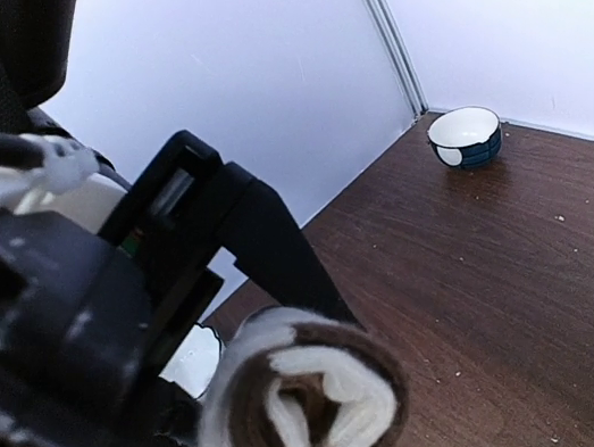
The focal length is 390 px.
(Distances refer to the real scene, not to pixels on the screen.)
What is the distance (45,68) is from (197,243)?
80 mm

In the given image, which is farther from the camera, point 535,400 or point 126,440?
point 535,400

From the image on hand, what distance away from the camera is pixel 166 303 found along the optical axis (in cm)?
9.6

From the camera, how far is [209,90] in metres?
0.56

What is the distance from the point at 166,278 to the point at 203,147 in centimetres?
3.7

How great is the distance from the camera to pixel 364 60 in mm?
689

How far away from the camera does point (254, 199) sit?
0.10 metres

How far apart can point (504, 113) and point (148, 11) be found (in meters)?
0.61

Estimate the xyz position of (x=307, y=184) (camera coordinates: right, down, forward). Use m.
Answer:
(0.019, -0.070, 0.702)

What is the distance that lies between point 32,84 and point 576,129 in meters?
0.67

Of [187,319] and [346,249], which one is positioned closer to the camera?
[187,319]

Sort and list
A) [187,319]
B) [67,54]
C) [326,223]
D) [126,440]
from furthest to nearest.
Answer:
[326,223] > [187,319] > [67,54] > [126,440]

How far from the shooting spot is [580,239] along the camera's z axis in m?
0.37

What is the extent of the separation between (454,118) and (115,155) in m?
0.52

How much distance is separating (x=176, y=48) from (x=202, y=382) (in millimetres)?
471

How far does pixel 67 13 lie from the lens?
9.6 centimetres

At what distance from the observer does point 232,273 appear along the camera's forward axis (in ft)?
2.04

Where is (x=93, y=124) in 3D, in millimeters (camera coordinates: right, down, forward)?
(-286, -140, 480)

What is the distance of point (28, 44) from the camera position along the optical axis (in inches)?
3.54

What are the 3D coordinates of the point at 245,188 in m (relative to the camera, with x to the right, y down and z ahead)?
(-0.013, -0.009, 0.099)

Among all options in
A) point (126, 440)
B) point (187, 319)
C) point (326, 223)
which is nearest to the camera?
point (126, 440)

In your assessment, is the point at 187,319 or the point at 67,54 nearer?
the point at 67,54

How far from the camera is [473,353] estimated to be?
13.77 inches
